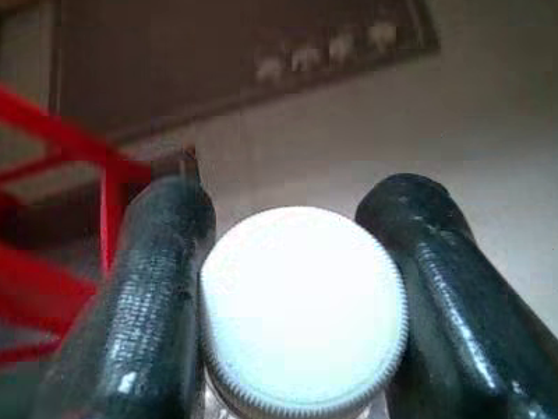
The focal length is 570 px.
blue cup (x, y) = Not visible.
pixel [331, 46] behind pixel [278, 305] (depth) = 910 mm.
